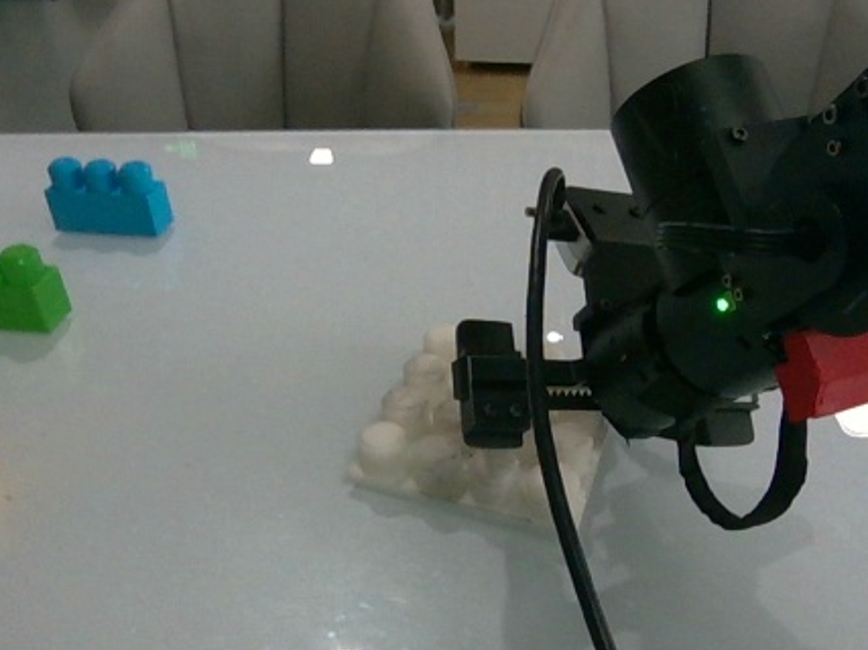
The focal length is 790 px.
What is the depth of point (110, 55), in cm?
95.6
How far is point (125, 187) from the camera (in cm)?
64.8
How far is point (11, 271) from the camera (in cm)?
53.5
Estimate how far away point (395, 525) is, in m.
0.420
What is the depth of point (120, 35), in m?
0.968
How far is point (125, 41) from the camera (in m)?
0.972
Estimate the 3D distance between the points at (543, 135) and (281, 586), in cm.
64.0
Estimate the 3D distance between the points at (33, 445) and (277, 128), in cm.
71.0
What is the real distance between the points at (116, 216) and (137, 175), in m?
0.038
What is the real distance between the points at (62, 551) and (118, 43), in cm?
74.2
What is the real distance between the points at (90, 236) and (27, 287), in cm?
15.5
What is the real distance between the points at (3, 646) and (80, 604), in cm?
4.9
